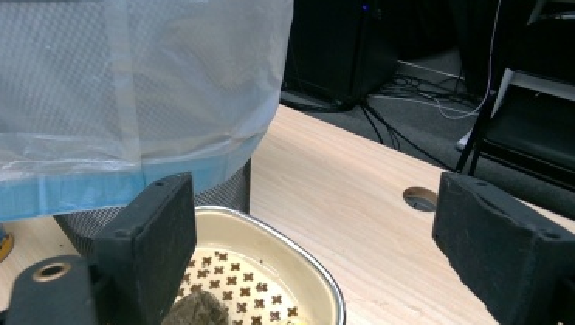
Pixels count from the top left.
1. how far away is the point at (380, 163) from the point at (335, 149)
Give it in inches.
about 2.9in
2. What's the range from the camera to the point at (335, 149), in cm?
about 54.0cm
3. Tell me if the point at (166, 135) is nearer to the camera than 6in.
no
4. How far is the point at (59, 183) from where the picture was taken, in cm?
about 20.6cm
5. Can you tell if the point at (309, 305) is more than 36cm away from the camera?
no
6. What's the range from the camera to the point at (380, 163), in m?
about 0.512m
